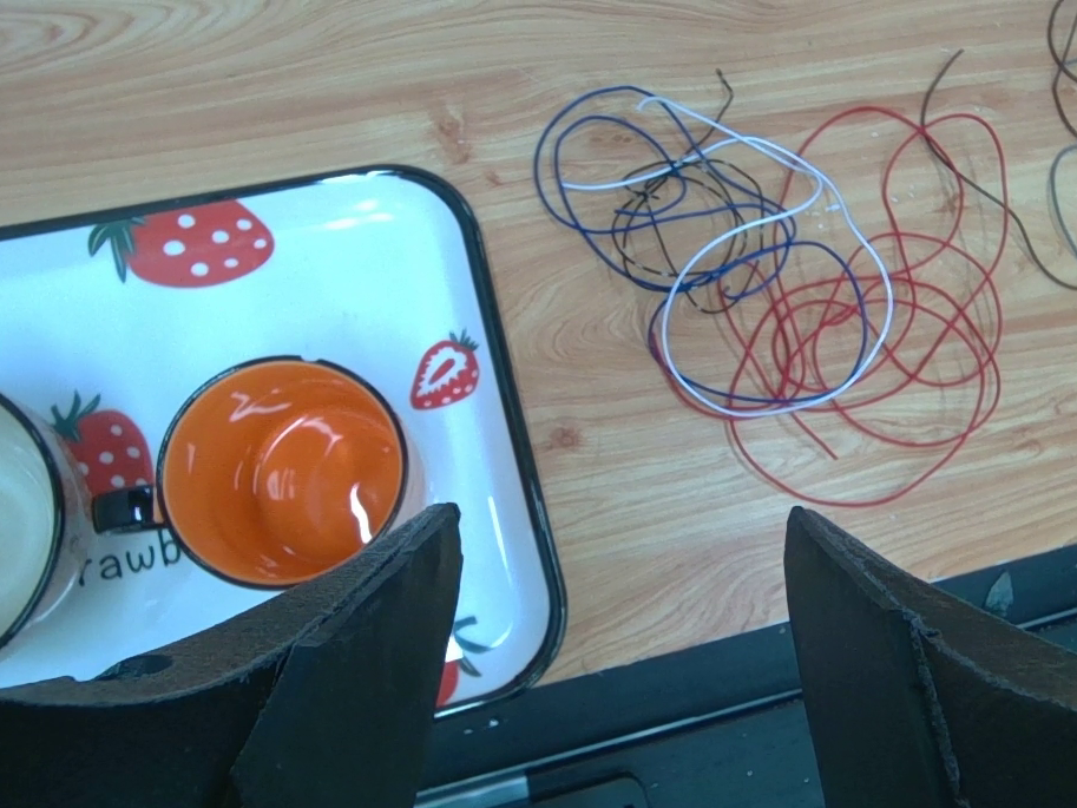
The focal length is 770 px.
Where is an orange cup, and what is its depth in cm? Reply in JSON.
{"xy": [288, 479], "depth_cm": 35.3}
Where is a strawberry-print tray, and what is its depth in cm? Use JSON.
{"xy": [93, 310], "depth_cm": 36.1}
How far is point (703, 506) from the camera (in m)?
0.393
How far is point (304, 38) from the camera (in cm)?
39.8
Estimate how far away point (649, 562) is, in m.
0.385
